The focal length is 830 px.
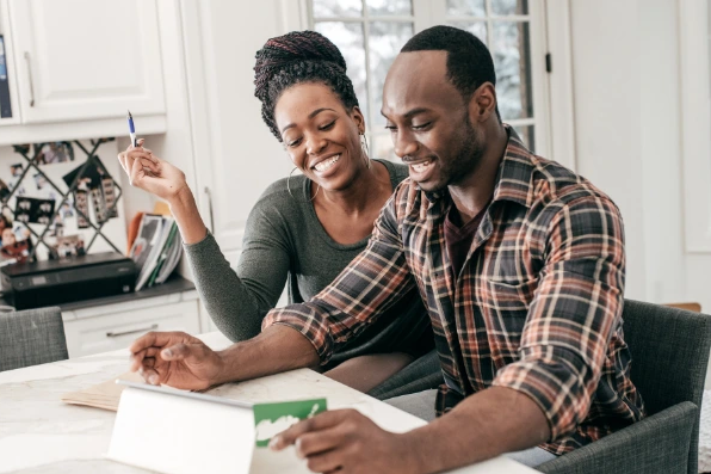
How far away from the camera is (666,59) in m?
3.74

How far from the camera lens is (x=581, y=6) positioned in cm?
382

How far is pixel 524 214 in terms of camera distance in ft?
4.04

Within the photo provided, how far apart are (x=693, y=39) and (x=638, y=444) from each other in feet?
10.2

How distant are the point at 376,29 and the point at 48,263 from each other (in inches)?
64.2

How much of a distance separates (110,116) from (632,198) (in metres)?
2.33

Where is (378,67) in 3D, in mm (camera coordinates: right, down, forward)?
(98, -717, 3498)

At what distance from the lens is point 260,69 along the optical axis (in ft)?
6.00

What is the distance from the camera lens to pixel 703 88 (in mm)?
3751

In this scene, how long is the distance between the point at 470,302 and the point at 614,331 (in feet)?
0.81

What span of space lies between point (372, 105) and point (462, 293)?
2261 mm

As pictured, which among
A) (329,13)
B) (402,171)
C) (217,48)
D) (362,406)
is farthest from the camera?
(329,13)

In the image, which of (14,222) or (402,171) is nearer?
(402,171)

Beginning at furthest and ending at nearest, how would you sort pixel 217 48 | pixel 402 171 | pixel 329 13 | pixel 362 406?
1. pixel 329 13
2. pixel 217 48
3. pixel 402 171
4. pixel 362 406

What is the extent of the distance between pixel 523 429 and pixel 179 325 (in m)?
1.98

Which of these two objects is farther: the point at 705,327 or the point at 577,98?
the point at 577,98

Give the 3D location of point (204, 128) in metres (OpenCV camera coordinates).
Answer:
(-0.51, -0.37, 2.77)

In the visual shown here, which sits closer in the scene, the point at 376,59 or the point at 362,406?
the point at 362,406

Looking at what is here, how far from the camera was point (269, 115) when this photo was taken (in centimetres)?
186

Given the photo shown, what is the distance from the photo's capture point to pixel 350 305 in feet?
4.75

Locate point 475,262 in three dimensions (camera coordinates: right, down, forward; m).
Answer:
(0.19, 0.04, 1.31)

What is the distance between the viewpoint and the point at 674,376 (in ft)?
4.09

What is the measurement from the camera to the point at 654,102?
3732 millimetres
